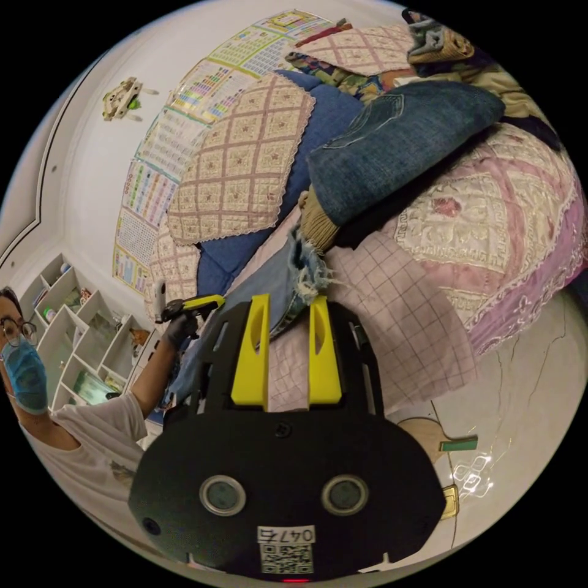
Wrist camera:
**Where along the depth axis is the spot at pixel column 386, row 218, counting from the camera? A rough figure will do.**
Roughly 250 millimeters.

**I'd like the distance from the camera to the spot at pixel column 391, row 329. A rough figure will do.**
Roughly 201 millimeters.

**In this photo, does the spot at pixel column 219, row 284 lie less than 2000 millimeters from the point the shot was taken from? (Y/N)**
Y.

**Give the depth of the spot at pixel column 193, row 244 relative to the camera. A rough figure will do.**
It's 1122 millimeters away.

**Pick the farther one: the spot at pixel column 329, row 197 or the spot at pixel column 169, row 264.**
The spot at pixel column 169, row 264 is more distant.

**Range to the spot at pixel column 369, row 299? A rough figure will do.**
Roughly 220 millimeters.

